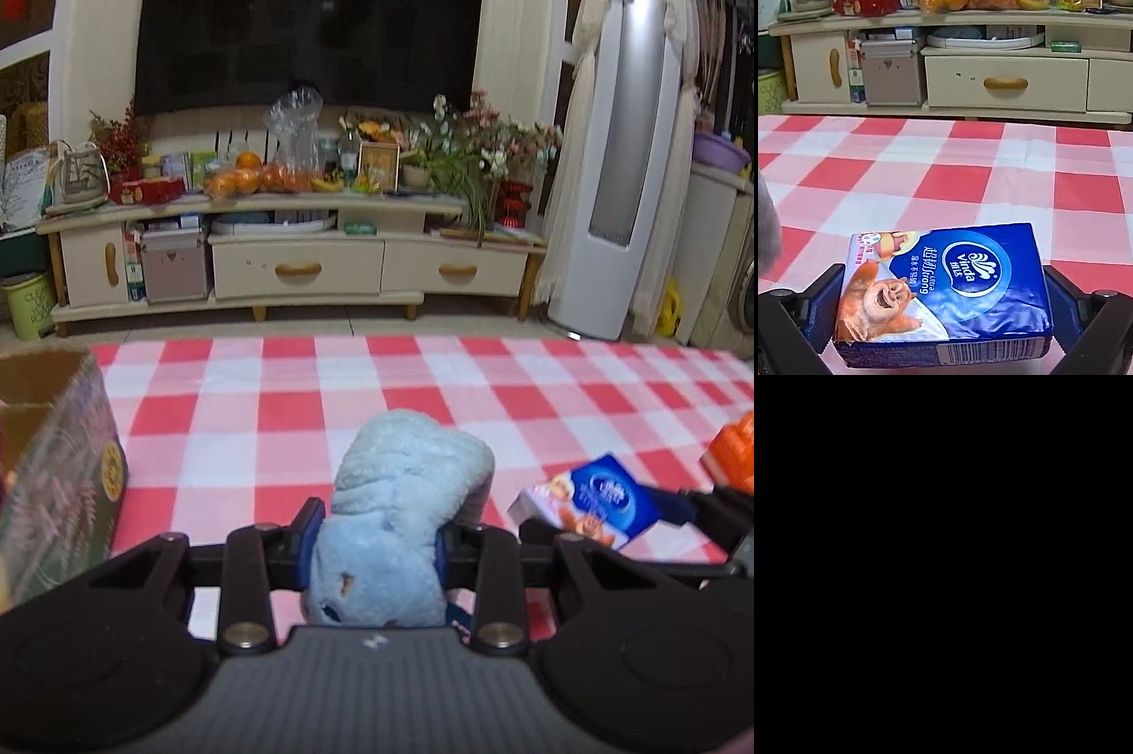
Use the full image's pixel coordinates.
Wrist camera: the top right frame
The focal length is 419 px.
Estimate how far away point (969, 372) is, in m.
0.157
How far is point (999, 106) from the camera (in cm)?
132.0
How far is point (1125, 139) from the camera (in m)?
0.377
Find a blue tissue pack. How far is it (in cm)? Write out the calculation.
Position in the image: (950, 293)
Edge pixels: (841, 302), (1047, 290)
Size in the image = √((1047 - 841)² + (302 - 290)²) = 206 px
Real size ≈ 6.0 cm
Distance from the camera = focal length × real size / size in the image = 419 × 6.0 / 206 = 12.2 cm
